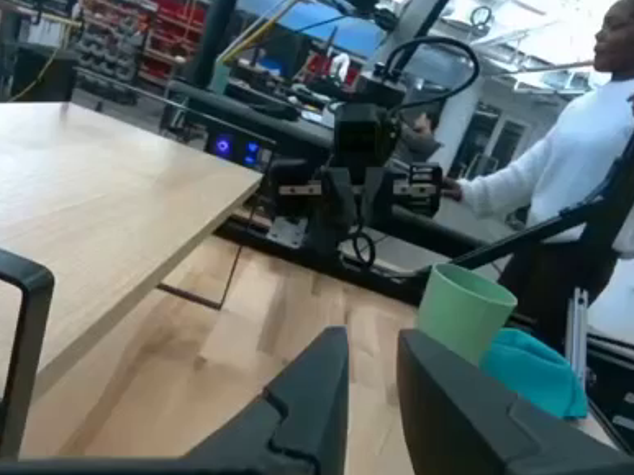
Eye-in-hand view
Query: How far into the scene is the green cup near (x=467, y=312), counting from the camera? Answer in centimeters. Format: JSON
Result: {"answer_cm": 50.6}
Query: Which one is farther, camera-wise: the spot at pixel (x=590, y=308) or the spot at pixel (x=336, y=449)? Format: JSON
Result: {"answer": "spot at pixel (x=590, y=308)"}
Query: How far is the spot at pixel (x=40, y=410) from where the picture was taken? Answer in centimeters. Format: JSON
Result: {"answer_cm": 31.1}
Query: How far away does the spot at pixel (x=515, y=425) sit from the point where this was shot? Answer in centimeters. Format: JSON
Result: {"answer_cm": 6.4}
